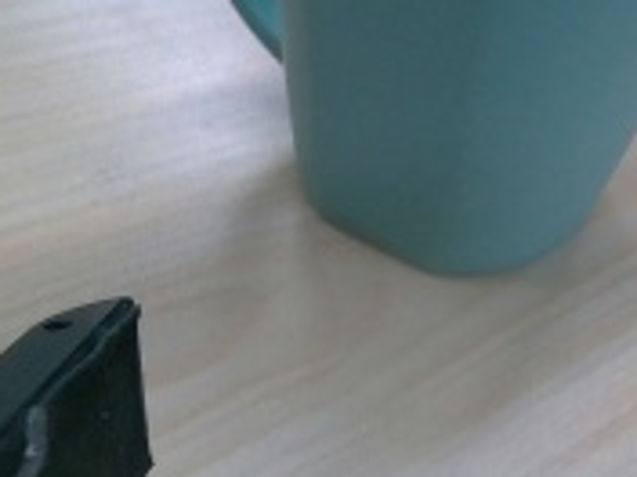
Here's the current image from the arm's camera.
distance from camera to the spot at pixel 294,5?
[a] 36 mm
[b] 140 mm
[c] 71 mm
b
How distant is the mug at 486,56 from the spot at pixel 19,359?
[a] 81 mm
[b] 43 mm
a
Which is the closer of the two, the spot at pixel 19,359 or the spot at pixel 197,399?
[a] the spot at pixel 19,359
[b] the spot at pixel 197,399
a
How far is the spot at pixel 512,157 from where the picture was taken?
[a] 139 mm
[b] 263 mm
a
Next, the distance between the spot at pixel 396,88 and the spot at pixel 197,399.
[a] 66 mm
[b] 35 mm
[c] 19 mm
a
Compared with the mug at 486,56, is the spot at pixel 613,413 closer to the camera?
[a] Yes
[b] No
b
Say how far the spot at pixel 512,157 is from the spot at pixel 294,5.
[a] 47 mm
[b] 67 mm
a
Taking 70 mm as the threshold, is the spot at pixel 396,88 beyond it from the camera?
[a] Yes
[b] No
a
